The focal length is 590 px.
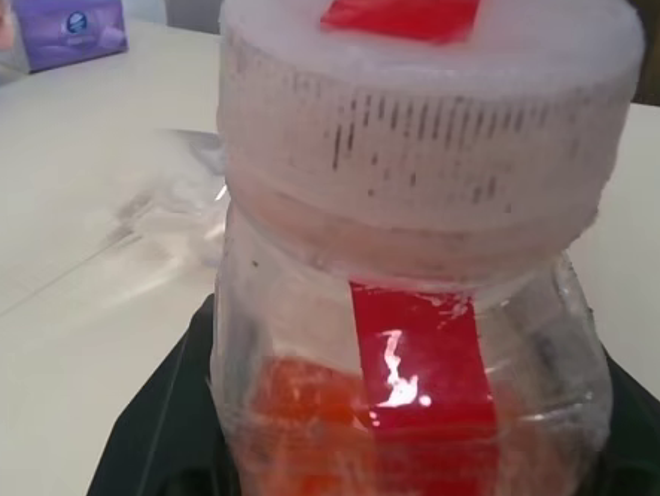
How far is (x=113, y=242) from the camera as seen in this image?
12.86 inches

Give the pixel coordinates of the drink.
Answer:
(321, 468)

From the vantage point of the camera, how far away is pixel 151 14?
2.757 feet

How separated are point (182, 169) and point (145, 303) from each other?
70 millimetres

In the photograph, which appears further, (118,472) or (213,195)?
(213,195)

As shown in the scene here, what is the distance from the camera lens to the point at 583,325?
6.8 cm

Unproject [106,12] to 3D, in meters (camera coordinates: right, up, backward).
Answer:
(-0.245, 0.258, -0.632)

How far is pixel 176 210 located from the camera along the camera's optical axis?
302mm

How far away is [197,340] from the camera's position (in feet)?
0.241

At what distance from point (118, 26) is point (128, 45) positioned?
4.9cm

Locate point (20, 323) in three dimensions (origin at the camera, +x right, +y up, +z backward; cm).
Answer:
(-14.4, -3.6, -27.0)

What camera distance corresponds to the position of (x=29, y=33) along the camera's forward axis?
57.9 centimetres

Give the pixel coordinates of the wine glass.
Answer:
(179, 192)

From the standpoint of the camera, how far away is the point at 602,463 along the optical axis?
62 mm

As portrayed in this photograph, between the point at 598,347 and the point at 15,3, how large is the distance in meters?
0.667

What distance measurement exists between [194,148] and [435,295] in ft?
0.872

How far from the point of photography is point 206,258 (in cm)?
30.9
